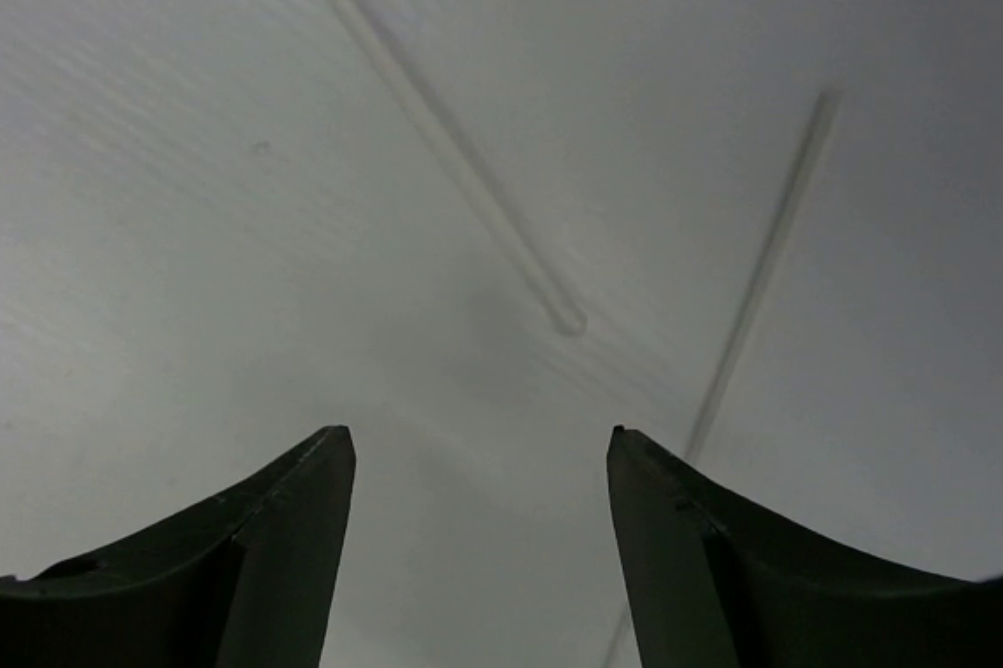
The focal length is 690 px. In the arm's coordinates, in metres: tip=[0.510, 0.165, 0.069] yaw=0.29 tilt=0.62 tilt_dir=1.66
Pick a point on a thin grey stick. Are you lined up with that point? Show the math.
Thin grey stick: pixel (763, 279)
Where the gripper would land if it went straight down: (451, 365)
Offset right in the image: about 0.097 m
Offset up in the image: about 0.023 m
Image right, in the arm's axes = (cos(yaw), sin(yaw)) = (cos(0.29), sin(0.29)) = (0.958, 0.286)
Image up, in the arm's axes = (-sin(yaw), cos(yaw)) = (-0.286, 0.958)
Move = offset right * image right + offset up * image up = 0.097 * (0.958, 0.286) + 0.023 * (-0.286, 0.958) = (0.086, 0.050) m
Goal = tip + move = (0.510, 0.165) + (0.086, 0.050) = (0.596, 0.215) m
Length of the move = sqrt(0.086^2 + 0.050^2) = 0.099 m
Lined up (within 0.02 m)? 0.099 >= 0.02, so no
